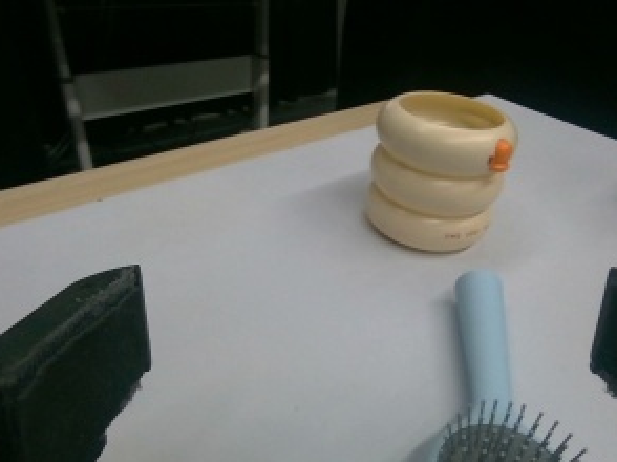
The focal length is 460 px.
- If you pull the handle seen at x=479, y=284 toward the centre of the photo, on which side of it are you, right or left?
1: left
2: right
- 1
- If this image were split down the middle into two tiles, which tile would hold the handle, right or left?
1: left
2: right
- 2
